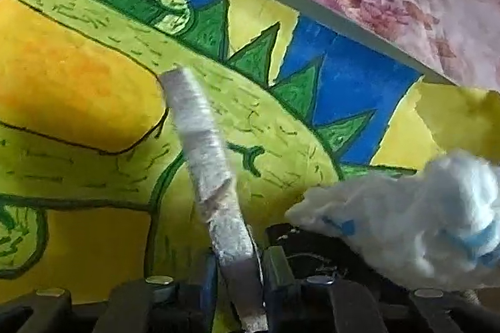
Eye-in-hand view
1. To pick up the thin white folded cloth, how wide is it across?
1.2 centimeters.
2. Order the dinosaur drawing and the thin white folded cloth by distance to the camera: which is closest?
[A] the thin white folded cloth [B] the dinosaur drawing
A
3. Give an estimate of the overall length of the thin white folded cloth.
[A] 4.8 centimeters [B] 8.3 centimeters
B
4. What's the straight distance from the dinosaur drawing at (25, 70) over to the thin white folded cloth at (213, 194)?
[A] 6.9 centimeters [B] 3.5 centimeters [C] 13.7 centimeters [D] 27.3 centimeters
C
